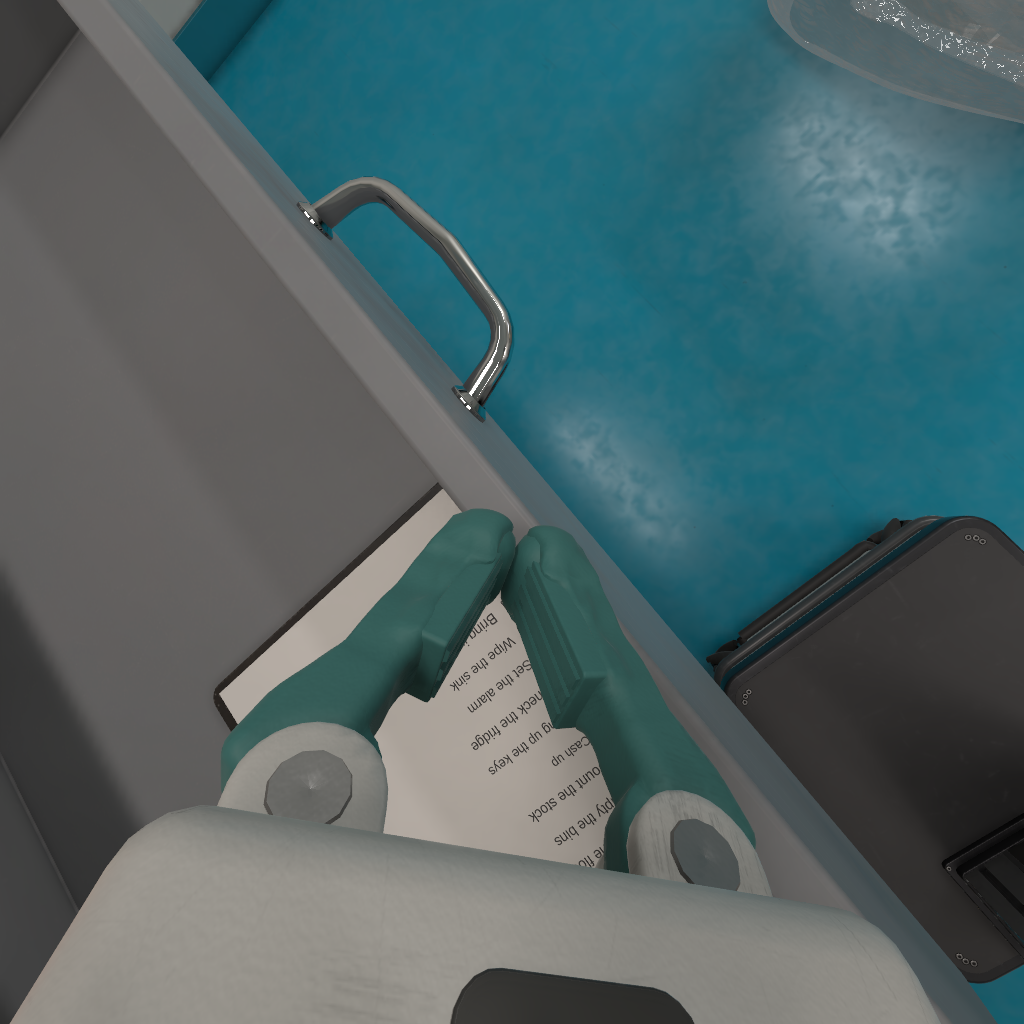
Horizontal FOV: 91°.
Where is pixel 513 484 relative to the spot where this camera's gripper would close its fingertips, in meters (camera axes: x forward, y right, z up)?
(0.051, 0.001, 0.019)

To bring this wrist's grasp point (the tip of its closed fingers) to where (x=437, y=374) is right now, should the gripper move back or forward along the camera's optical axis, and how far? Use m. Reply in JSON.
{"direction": "forward", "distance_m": 0.099}

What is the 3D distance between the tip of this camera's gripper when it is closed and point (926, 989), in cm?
15.9

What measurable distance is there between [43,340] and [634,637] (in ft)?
1.547

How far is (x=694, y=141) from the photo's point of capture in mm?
961

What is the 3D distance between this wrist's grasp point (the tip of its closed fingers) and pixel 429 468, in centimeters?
5.9

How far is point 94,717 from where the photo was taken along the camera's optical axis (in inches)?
13.69

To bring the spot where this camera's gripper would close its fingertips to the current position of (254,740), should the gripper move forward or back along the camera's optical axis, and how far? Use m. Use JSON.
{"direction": "back", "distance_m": 0.060}

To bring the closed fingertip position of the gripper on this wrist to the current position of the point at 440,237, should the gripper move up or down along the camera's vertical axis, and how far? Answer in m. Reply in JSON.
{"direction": "up", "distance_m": 0.135}

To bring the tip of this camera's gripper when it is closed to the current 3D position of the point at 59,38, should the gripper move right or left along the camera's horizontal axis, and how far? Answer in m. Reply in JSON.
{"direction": "left", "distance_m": 0.331}

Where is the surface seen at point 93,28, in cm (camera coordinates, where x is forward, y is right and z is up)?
(21.6, -17.9, 20.7)

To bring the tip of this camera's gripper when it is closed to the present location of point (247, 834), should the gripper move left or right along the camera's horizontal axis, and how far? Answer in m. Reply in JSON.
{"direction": "left", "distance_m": 0.020}

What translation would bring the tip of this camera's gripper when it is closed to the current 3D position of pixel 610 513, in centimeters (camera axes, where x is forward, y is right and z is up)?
(85.5, 19.2, 0.7)

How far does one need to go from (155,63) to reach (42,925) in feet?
1.623

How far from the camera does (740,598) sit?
2.995 ft

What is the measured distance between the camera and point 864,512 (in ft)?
2.845

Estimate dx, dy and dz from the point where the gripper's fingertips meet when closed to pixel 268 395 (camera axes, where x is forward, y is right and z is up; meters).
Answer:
(0.197, -0.153, 0.084)

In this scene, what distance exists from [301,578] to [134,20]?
29.3cm

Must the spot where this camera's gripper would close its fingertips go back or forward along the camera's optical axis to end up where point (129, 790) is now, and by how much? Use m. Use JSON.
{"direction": "forward", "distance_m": 0.215}

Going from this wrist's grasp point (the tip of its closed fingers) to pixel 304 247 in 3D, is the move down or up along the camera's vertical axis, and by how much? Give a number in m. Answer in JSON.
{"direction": "up", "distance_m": 0.107}
